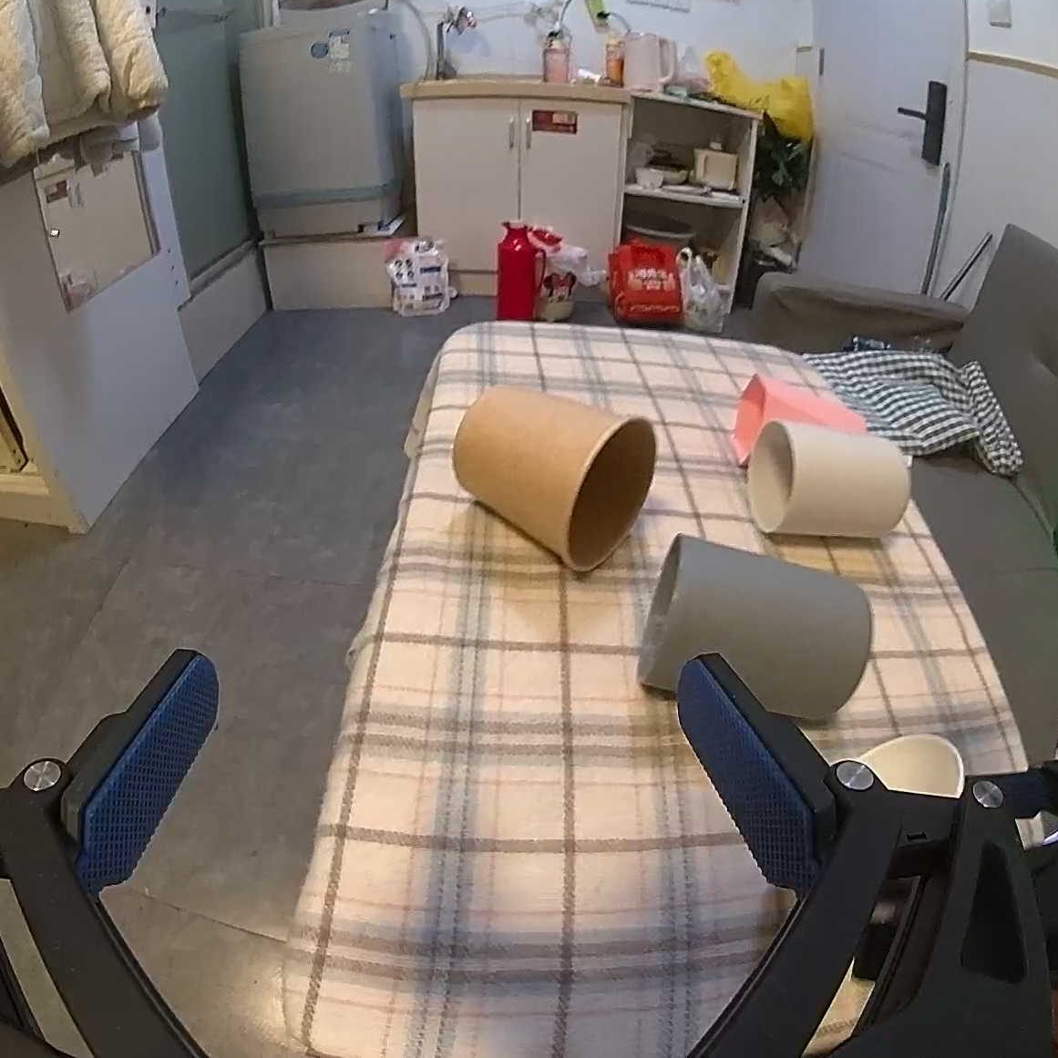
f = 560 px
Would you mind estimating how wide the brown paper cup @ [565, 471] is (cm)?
It measures about 7.2 cm.
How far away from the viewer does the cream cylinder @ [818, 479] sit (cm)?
27.2 cm, roughly.
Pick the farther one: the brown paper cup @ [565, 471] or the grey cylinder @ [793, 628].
That would be the brown paper cup.
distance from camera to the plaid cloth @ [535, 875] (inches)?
7.2 in or so.
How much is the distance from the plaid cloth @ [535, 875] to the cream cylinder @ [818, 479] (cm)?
That's roughly 25.6 cm.
